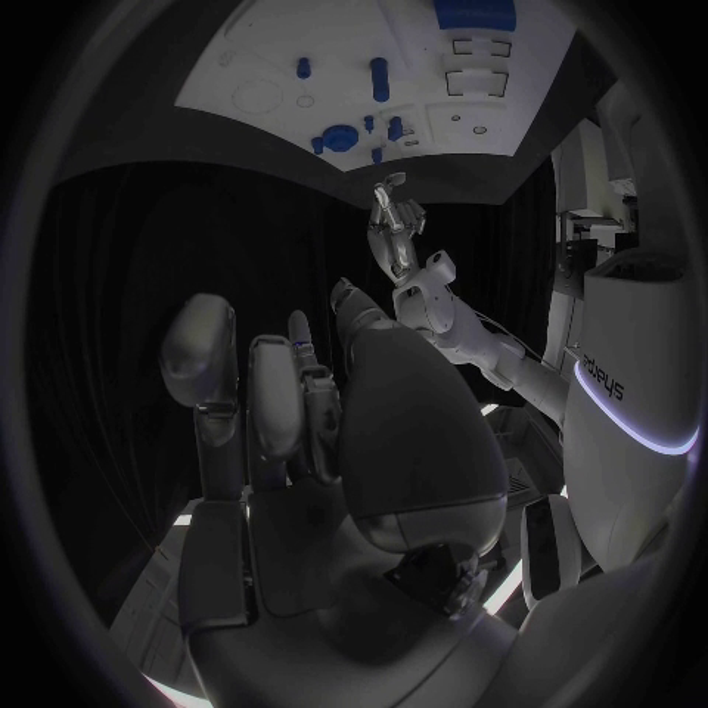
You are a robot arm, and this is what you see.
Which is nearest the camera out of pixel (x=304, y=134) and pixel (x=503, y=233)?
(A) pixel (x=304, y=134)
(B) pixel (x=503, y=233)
(A) pixel (x=304, y=134)

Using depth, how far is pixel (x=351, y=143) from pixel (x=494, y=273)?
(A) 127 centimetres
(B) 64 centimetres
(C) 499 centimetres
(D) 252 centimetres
(A) 127 centimetres

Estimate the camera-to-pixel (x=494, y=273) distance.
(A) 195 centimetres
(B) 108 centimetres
(B) 108 centimetres

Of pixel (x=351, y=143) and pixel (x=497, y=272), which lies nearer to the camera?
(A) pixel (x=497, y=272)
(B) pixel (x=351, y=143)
(B) pixel (x=351, y=143)

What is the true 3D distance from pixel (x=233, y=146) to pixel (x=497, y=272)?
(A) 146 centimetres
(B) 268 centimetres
(A) 146 centimetres

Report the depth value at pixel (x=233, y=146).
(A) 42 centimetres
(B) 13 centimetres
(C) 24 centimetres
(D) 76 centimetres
(C) 24 centimetres

